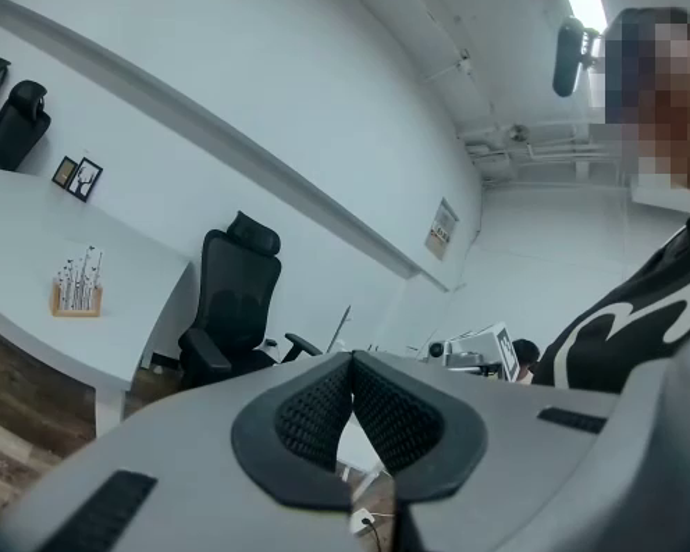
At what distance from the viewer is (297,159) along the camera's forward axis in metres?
1.047

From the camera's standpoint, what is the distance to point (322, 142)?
1.096 metres

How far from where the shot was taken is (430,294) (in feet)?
6.864

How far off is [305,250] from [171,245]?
0.791 meters

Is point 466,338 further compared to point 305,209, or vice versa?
point 305,209

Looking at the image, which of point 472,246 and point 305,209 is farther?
point 472,246

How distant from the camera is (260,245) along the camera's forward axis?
1.113 m

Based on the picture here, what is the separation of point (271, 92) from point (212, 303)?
1.148m

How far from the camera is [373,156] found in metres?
1.306

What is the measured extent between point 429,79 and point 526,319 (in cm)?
233.6

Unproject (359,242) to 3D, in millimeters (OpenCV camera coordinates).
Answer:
(111, -256, 1585)

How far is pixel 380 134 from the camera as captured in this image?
4.252ft

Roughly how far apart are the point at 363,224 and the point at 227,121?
40.36 inches

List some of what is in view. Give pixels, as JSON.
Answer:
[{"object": "holder", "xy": [77, 287]}]

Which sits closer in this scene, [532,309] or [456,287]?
[532,309]

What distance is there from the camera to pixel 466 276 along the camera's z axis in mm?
2172

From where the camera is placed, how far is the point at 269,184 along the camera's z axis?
1135mm

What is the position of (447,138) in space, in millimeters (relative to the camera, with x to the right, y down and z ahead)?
(1025, -1368, 1706)
